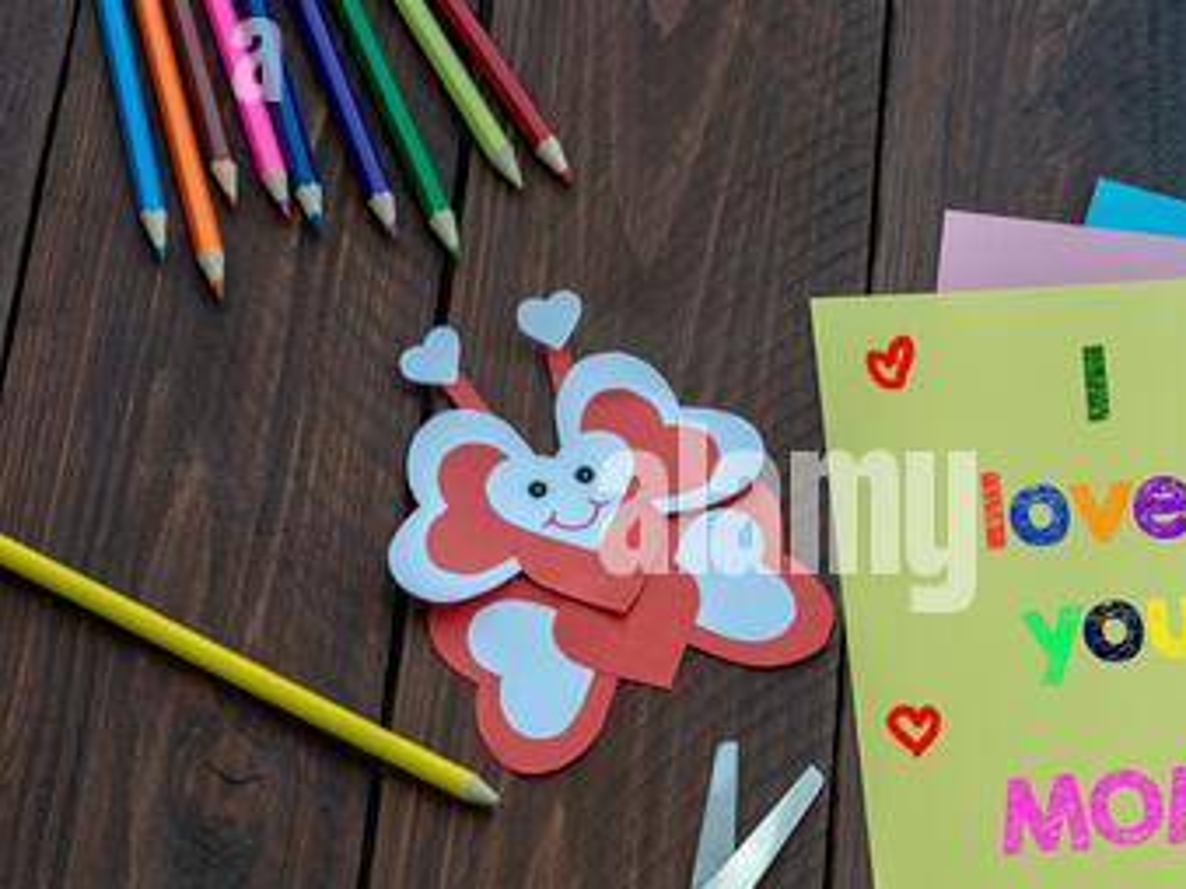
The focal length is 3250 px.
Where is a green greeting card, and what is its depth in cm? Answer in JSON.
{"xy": [1124, 645], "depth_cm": 92.1}
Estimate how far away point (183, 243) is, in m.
0.967
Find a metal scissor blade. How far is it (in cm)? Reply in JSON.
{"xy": [718, 845], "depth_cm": 89.9}
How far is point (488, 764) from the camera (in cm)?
90.7
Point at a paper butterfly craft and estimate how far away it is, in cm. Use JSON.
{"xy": [593, 544], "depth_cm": 93.1}
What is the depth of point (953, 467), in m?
0.942
